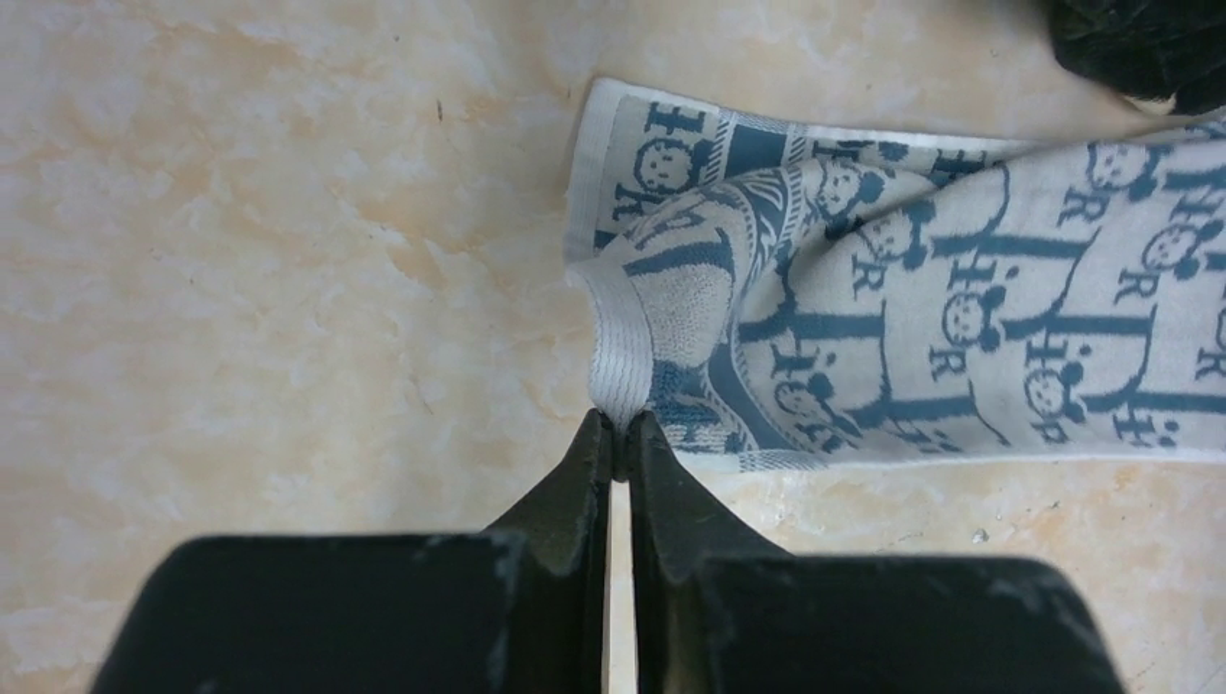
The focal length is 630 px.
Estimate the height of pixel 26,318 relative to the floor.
It's 0.0 inches up.
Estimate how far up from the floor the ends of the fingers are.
I'd estimate 5.5 inches.
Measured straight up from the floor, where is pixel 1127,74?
Its height is 0.8 inches.
